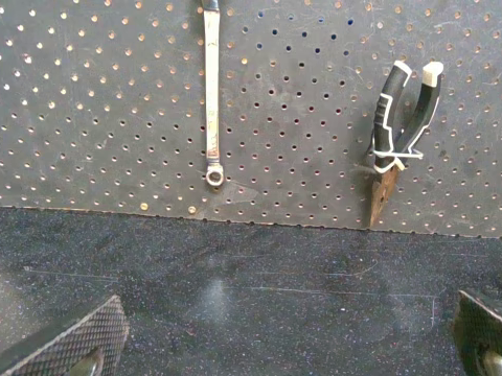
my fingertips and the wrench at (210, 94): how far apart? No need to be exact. Something like 26cm.
